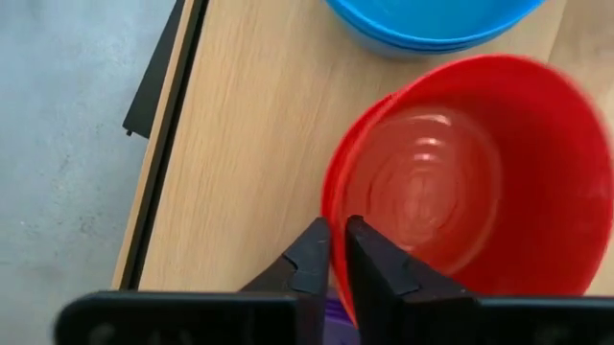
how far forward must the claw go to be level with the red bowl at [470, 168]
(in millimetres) 44 millimetres.
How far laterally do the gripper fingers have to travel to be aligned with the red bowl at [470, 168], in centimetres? 6.7 centimetres to the right.
